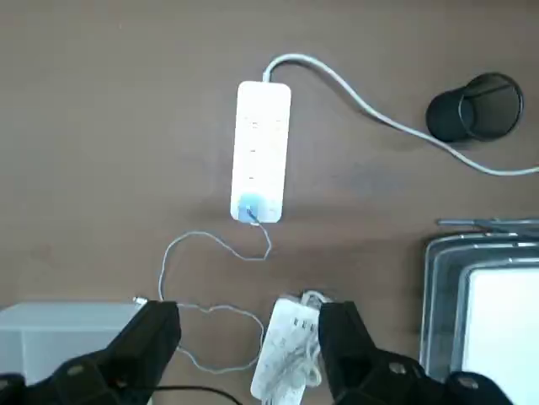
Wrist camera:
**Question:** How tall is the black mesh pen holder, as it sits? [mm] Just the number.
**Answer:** 104

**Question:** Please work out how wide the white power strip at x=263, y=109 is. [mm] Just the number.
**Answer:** 79

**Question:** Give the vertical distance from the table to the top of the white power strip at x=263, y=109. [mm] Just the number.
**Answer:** 18

